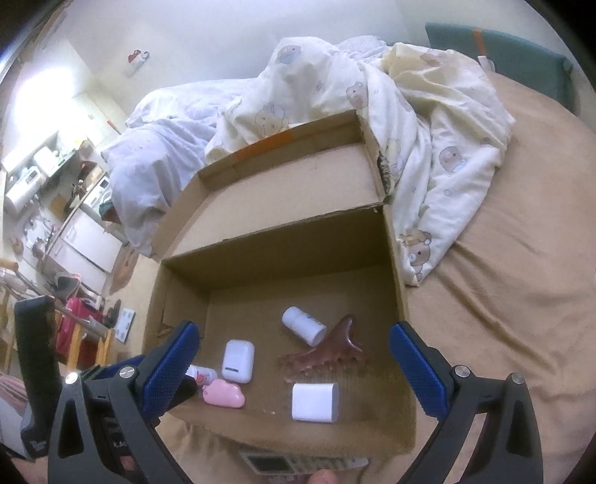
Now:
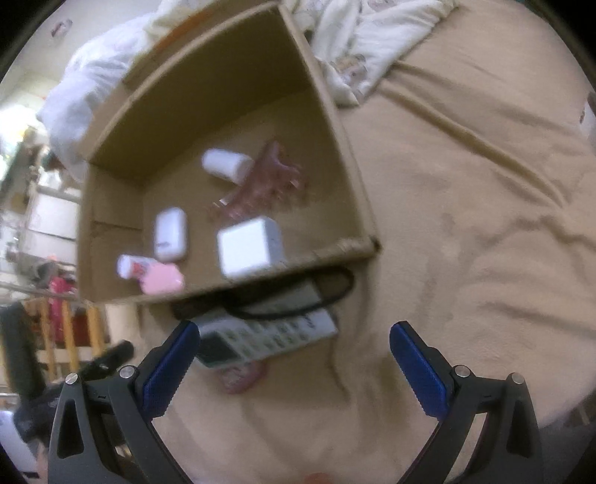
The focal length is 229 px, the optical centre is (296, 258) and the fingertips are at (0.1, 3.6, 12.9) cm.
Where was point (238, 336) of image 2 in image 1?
[298, 461]
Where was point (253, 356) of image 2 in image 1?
[304, 472]
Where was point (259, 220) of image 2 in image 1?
[329, 386]
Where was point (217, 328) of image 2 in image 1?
[284, 455]
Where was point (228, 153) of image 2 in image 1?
[308, 321]
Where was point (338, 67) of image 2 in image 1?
[407, 241]
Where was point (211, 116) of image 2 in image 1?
[292, 271]
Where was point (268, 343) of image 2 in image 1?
[318, 467]
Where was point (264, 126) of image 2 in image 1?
[339, 296]
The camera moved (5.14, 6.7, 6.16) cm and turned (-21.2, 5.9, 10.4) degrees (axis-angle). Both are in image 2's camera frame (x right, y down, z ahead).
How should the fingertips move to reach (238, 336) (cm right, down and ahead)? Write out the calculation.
Same point in image 1: (298, 461)
Lens distortion: too large to triangulate
Depth ≈ 14.3 cm
Right of the camera ≈ -3.9 cm
Down from the camera ≈ 5.2 cm
From the fingertips = (right, down, depth) - fingertips = (-3.9, 5.2, 14.3) - (0.1, 3.6, 12.9) = (-4.0, 1.6, 1.4) cm
Between the fingers? no
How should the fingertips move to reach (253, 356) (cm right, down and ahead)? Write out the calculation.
Same point in image 1: (304, 472)
Lens distortion: too large to triangulate
Depth ≈ 15.7 cm
Right of the camera ≈ -3.2 cm
Down from the camera ≈ 7.3 cm
From the fingertips = (right, down, depth) - fingertips = (-3.2, 7.3, 15.7) - (0.1, 3.6, 12.9) = (-3.3, 3.7, 2.8) cm
Between the fingers? no
